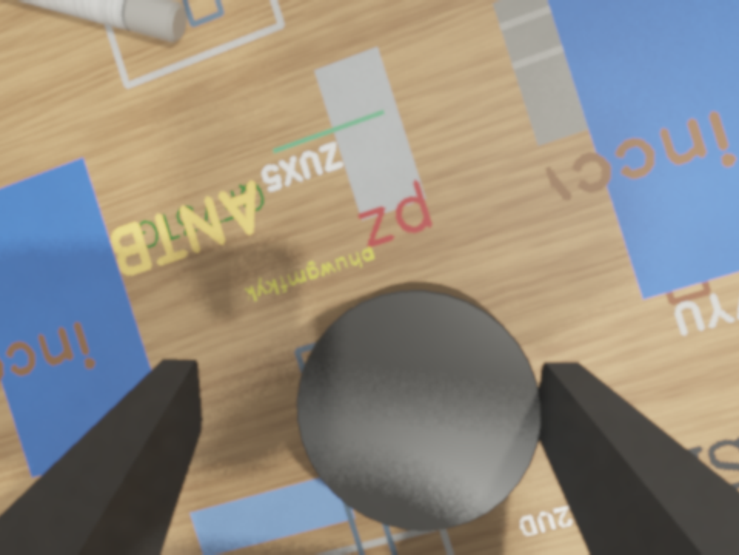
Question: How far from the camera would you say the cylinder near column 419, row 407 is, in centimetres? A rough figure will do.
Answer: 12 centimetres.

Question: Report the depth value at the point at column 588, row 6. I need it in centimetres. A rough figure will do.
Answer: 14 centimetres.

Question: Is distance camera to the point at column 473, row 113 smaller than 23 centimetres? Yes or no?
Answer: Yes.

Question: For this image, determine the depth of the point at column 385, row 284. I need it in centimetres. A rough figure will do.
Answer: 15 centimetres.

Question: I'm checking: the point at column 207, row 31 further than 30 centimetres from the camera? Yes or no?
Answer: No.

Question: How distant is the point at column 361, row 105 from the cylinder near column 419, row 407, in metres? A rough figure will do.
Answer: 0.07 metres.

